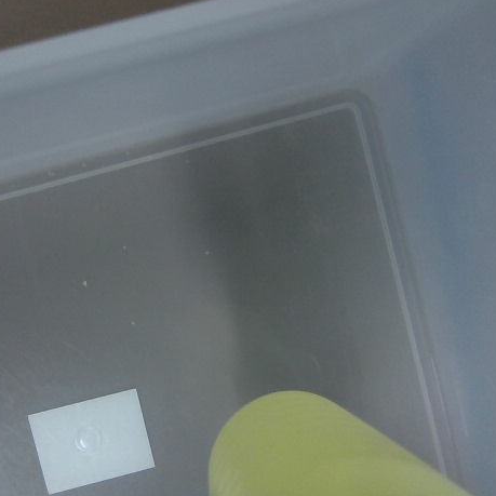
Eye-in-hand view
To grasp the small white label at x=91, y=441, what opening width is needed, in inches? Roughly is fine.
2 in
